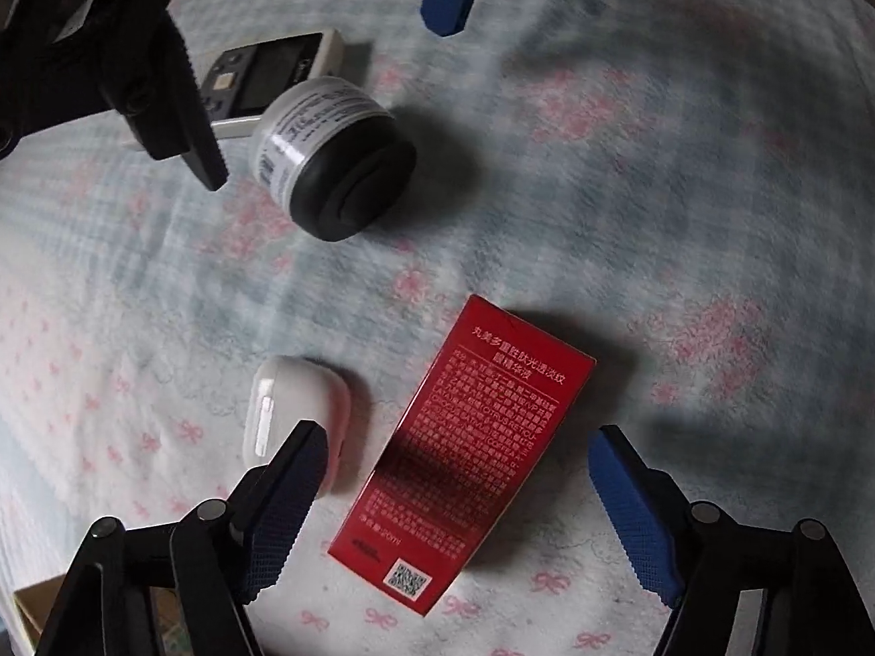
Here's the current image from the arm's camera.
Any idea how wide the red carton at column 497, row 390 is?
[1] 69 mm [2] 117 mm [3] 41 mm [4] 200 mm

[3] 41 mm

